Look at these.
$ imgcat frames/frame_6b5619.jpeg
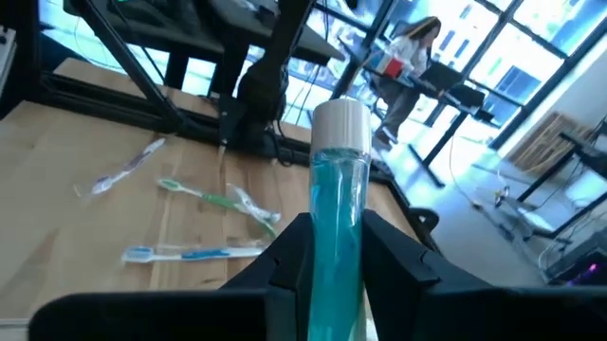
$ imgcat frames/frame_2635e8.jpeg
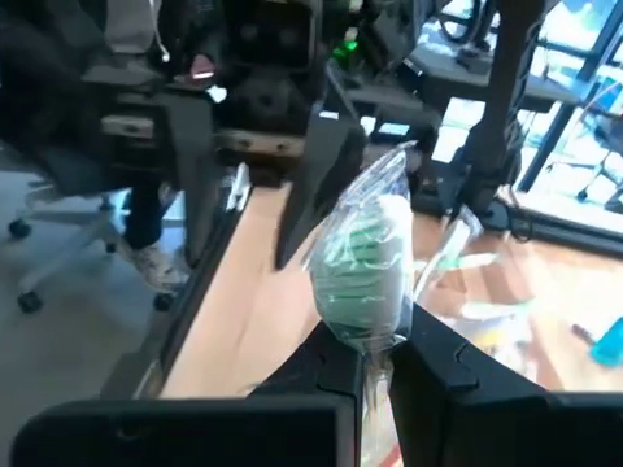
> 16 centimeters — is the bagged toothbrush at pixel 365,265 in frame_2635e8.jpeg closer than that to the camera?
yes
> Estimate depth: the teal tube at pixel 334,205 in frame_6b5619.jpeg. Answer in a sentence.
The teal tube at pixel 334,205 in frame_6b5619.jpeg has a depth from the camera of 9.1 centimeters.
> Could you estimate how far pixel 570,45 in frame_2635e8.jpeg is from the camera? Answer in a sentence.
Along the camera's viewing axis, pixel 570,45 in frame_2635e8.jpeg is 312.0 centimeters out.
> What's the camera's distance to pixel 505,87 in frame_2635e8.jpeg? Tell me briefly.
The depth of pixel 505,87 in frame_2635e8.jpeg is 53.0 centimeters.
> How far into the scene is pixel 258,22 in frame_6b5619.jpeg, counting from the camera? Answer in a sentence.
The estimated depth of pixel 258,22 in frame_6b5619.jpeg from the camera is 90.7 centimeters.
